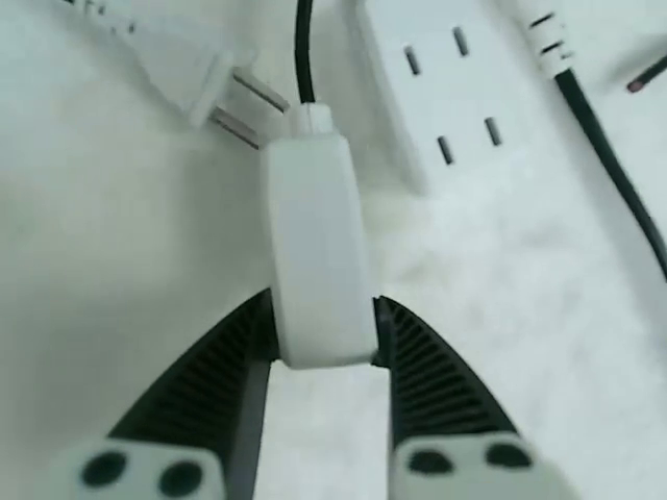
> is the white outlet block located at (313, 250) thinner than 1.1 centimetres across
No.
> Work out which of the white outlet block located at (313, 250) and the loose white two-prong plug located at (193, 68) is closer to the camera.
The white outlet block.
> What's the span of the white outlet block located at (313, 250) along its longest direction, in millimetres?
63 millimetres.
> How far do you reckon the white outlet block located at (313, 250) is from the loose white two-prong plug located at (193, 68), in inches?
2.7 inches.
